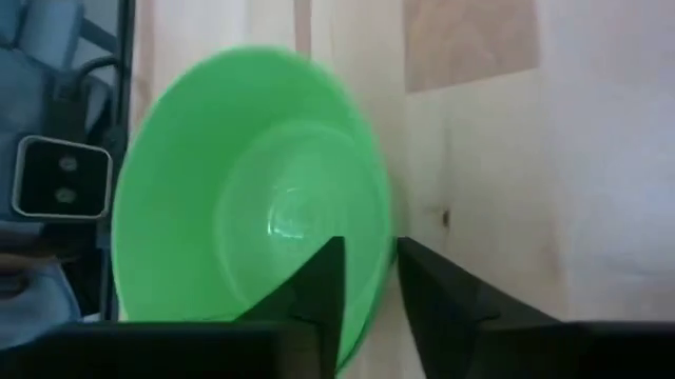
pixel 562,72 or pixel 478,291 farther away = Pixel 562,72.
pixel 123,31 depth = 0.226 metres.
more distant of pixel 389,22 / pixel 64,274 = Pixel 64,274.
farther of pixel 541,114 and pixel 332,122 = Pixel 332,122.
